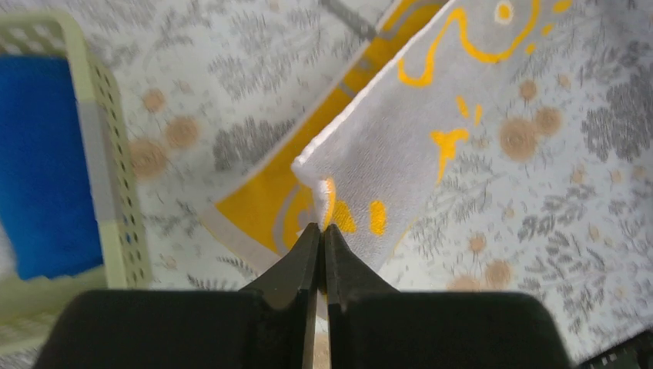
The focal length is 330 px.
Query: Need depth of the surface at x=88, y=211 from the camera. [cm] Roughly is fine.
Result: That's 23 cm.
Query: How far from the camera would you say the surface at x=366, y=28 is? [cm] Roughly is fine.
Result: Its depth is about 33 cm.
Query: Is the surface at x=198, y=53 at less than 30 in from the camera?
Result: yes
